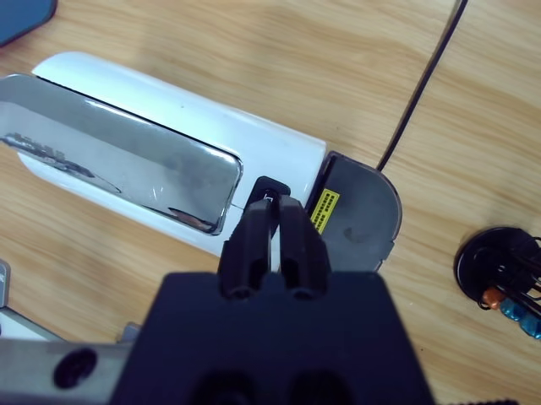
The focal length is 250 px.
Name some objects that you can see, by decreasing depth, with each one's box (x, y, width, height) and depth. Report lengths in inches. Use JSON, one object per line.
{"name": "gray plastic device", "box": [0, 259, 10, 49], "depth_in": 17.6}
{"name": "black capsule holder rack", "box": [454, 227, 87, 93], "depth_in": 12.7}
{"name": "white knife sharpener appliance", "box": [0, 52, 402, 218], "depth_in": 5.6}

